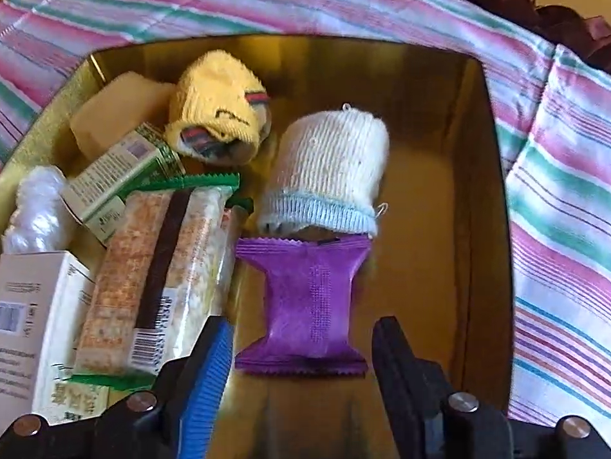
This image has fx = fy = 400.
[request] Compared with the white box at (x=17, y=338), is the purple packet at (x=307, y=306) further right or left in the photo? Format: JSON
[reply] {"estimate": "right"}
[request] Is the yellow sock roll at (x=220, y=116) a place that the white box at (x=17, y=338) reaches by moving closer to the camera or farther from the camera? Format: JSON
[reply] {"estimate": "farther"}
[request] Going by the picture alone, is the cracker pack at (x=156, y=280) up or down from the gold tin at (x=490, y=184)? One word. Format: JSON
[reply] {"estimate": "down"}
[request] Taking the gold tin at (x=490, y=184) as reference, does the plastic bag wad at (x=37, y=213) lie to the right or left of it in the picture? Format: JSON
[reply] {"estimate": "left"}
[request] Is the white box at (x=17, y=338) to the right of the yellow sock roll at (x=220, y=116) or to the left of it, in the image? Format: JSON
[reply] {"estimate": "left"}
